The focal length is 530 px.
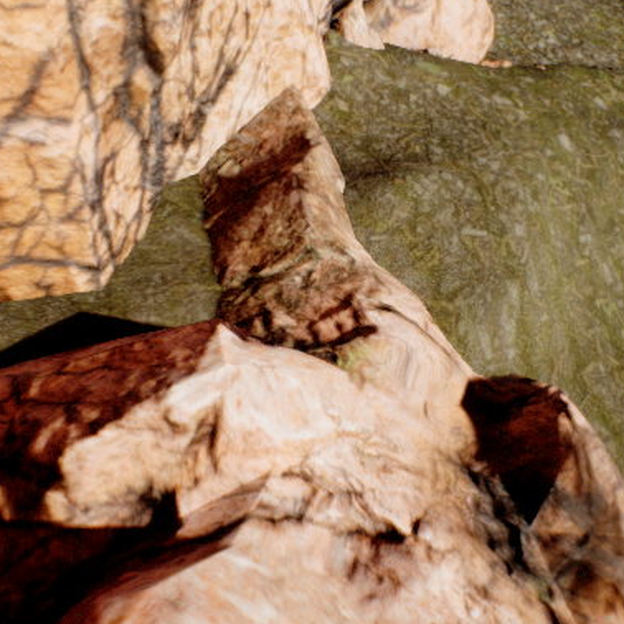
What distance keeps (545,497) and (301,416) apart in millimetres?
6508

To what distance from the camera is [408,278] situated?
17.4m

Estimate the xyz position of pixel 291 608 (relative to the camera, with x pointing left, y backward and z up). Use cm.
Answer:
(22, -756, -396)

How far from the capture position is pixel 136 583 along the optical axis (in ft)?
21.0

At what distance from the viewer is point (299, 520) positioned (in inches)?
375

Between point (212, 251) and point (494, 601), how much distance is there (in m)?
11.6

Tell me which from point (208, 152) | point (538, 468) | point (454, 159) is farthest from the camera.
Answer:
point (454, 159)

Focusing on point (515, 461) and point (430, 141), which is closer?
point (515, 461)

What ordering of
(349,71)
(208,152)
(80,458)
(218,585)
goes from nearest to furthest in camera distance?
1. (218,585)
2. (80,458)
3. (208,152)
4. (349,71)

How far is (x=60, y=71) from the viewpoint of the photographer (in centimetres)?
1053

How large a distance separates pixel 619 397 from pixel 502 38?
127 feet

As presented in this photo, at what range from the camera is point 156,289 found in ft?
49.3

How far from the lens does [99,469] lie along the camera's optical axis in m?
8.63

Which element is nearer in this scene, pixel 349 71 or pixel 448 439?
pixel 448 439

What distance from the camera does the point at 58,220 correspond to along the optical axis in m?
12.8

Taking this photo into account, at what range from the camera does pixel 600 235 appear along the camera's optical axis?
2395cm

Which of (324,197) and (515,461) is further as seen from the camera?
(324,197)

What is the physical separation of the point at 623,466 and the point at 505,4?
4870 centimetres

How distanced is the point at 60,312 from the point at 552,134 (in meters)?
23.7

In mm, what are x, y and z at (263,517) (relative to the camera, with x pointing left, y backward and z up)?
(717, -8954, -3260)

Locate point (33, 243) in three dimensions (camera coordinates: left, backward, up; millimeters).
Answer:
(6243, -12909, 1639)

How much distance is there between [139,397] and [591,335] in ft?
60.3

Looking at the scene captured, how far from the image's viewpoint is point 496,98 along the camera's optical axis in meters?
25.8
